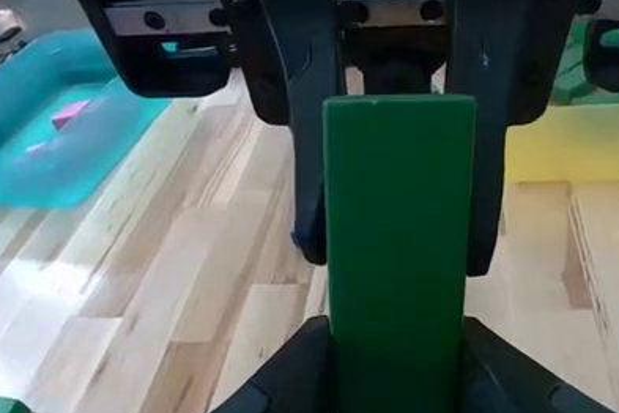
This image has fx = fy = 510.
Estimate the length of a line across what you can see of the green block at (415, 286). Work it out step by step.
Actual span ≈ 2.4 cm
Endpoints: (329, 286), (463, 286)
Span in pixels = 463 - 329 = 134 px
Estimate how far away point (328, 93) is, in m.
0.109
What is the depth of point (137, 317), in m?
0.356
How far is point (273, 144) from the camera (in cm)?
48.7
